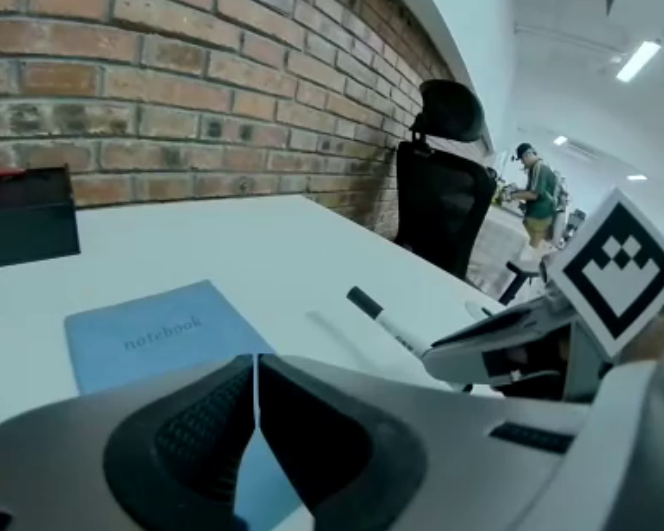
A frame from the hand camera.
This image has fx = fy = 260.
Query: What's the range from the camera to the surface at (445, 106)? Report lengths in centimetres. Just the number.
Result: 75.3
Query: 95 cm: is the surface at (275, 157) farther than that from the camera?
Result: No
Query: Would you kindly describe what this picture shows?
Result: A gripper is held over a white table with a blue notebook and a marker on it, with a black chair and a person standing in the background.
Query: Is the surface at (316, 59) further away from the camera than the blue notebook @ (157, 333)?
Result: Yes
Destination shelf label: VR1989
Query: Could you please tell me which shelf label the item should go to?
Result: Shelf VR1989
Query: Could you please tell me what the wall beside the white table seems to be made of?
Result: The wall seems to be made of brick.
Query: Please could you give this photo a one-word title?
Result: Workspace
